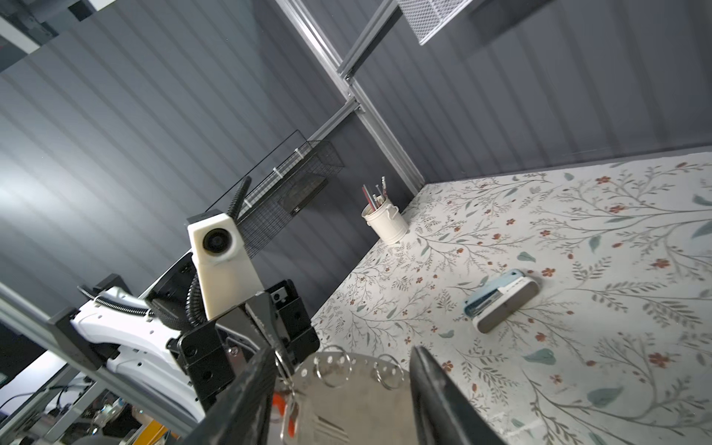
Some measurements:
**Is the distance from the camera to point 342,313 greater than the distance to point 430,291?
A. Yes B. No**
A. Yes

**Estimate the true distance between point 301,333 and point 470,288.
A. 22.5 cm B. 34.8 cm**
B. 34.8 cm

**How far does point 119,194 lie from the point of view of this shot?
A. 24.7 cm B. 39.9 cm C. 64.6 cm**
C. 64.6 cm

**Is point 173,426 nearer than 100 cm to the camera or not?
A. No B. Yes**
B. Yes

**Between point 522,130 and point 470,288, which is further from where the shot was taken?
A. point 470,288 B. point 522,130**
B. point 522,130

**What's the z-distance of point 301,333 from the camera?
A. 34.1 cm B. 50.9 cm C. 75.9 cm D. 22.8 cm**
D. 22.8 cm

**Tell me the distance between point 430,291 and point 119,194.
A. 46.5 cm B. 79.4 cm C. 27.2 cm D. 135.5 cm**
B. 79.4 cm

